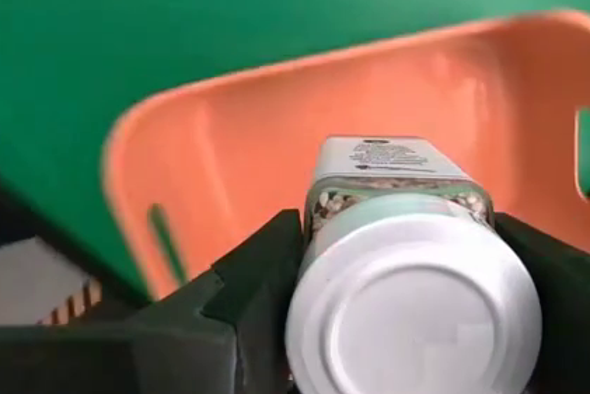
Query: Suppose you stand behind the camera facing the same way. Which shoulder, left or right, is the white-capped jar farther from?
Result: Left
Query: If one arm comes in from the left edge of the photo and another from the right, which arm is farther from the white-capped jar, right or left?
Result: Left
